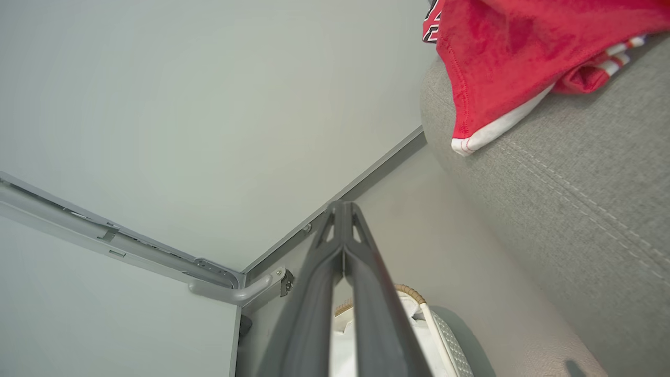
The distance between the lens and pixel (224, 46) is 0.51 m.
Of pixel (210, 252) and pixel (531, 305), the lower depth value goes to pixel (531, 305).
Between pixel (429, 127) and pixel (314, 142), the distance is 0.37 m.
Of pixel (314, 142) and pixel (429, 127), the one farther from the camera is pixel (314, 142).
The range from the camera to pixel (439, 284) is 0.51 m.
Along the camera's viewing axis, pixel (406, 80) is 0.62 m out.
